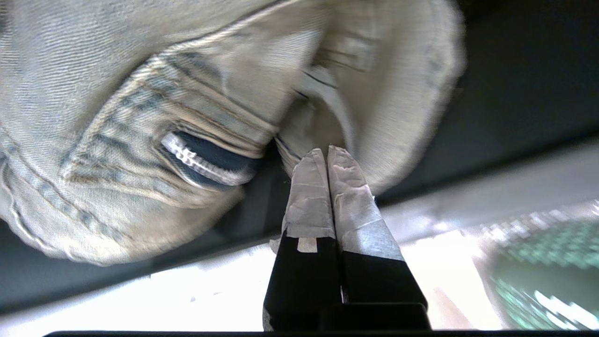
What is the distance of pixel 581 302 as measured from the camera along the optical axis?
0.31 metres

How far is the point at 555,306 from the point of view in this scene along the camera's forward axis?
34.8 cm

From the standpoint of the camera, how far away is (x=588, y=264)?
311mm

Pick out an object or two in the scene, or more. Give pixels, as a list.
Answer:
- cloth [299, 136]

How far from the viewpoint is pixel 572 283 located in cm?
32.8
